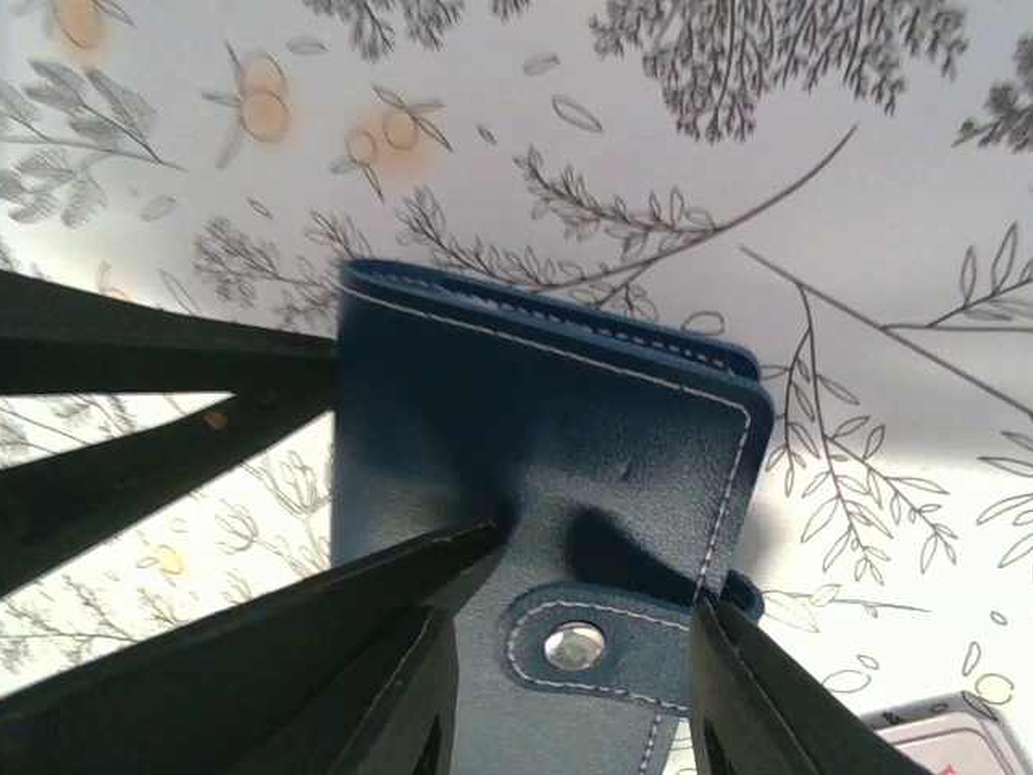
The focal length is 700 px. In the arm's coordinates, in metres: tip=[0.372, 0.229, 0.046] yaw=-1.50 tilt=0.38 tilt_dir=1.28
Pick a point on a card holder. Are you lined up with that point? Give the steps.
Card holder: at (536, 412)
Spot straight below the gripper: (625, 564)
Gap right in the image ≈ -0.015 m
Gap up in the image ≈ 0.025 m
Image right, in the arm's axes = (cos(yaw), sin(yaw)) = (cos(-1.50), sin(-1.50)) = (0.071, -0.997)
Image up, in the arm's axes = (-sin(yaw), cos(yaw)) = (0.997, 0.071)
Move = gap right × image right + gap up × image up = -0.015 × (0.071, -0.997) + 0.025 × (0.997, 0.071) = (0.024, 0.017) m
Target = tip + move = (0.372, 0.229) + (0.024, 0.017) = (0.396, 0.246) m
Distance to move = √(0.024² + 0.017²) = 0.029 m
Lined up (within 0.02 m)? 0.029 ≥ 0.02, so no
